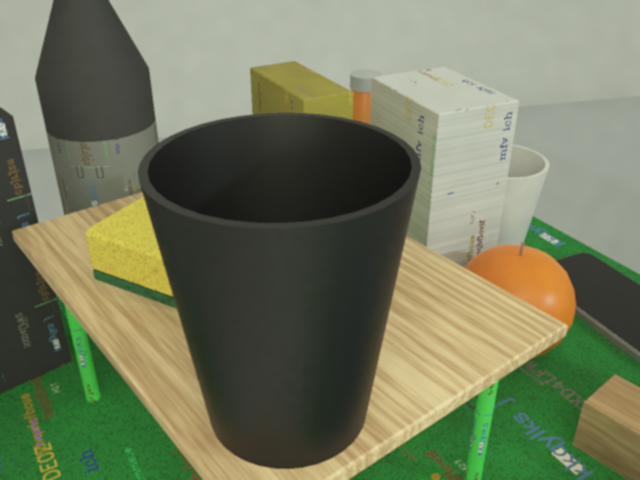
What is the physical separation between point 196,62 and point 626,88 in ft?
7.734

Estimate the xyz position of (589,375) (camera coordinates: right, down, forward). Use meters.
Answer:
(0.190, 0.095, 0.474)

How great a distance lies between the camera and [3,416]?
1.442 feet

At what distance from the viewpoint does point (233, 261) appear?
0.189 m

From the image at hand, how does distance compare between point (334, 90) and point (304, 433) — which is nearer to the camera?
point (304, 433)

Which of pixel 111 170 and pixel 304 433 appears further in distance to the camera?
pixel 111 170

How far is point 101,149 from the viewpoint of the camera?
1.494 ft

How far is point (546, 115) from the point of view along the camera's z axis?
3.512 metres

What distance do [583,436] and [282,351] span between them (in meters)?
0.277

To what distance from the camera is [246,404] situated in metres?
0.228

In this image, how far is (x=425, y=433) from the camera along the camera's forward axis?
0.427 meters

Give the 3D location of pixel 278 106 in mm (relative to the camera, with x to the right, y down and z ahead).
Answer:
(-31, -99, 501)

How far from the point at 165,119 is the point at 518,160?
2.799 metres

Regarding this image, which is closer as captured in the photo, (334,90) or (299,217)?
(299,217)

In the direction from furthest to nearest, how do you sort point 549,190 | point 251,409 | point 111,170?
1. point 549,190
2. point 111,170
3. point 251,409

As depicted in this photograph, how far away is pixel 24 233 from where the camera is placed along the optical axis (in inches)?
15.62

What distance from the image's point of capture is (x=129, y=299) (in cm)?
33.9

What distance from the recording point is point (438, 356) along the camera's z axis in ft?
0.989

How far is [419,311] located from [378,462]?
0.126 meters

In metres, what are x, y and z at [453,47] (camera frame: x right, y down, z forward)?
(0.668, -0.963, 3.372)

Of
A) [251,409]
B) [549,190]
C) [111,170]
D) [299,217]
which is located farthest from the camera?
[549,190]

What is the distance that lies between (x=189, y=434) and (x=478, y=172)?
0.305 meters

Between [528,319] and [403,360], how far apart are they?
2.76 inches
